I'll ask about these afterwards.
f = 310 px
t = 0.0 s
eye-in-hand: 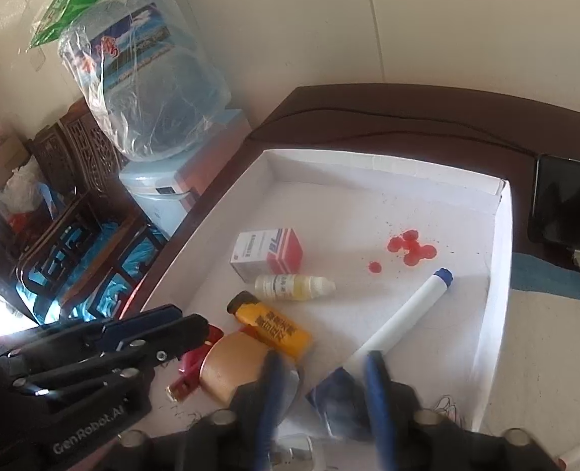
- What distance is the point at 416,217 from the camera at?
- About 10.2 in
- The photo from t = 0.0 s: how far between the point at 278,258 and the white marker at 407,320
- About 4.1 in
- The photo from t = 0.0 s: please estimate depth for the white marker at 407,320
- About 7.4 in
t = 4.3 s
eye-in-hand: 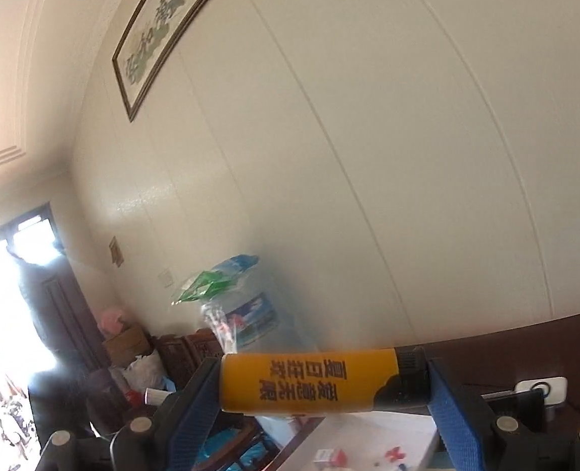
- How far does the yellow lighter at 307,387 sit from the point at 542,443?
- About 3.1 in
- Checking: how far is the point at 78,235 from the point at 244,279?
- About 98.9 in
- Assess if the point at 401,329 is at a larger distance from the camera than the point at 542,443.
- Yes
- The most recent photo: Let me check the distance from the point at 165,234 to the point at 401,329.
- About 47.3 in
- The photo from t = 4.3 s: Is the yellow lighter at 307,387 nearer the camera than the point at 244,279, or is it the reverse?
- The yellow lighter at 307,387
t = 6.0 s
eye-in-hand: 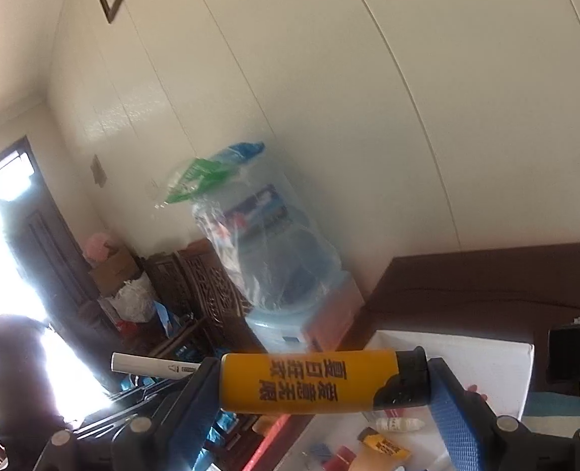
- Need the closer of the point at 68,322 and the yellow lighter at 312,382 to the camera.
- The yellow lighter at 312,382
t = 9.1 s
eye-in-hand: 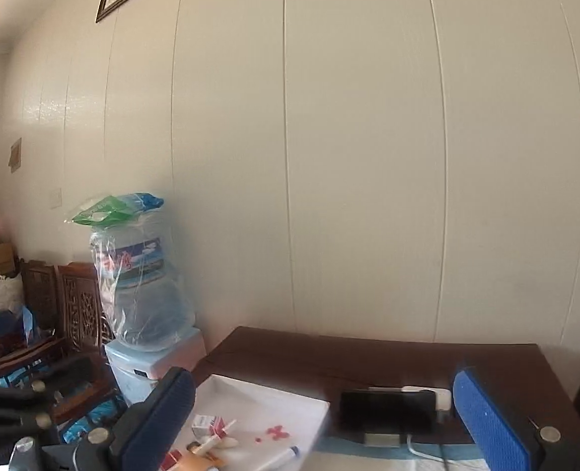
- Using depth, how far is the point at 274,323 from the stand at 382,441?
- About 20.7 in
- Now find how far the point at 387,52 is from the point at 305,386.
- About 30.8 in
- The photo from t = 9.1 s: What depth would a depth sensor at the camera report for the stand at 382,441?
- About 15.2 in
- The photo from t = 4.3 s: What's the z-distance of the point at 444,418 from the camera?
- About 3.0 in
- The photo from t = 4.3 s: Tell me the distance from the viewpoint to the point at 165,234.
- About 58.5 in
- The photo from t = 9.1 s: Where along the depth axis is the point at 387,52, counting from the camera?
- About 25.0 in
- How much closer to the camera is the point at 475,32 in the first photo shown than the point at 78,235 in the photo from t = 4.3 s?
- 84.3 in
